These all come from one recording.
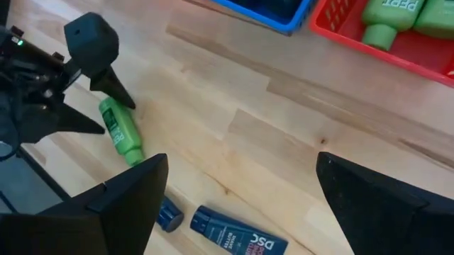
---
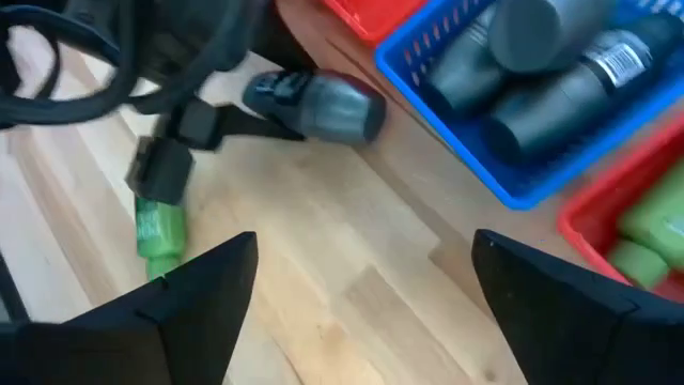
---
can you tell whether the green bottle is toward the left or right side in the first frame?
left
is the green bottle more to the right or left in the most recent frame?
left
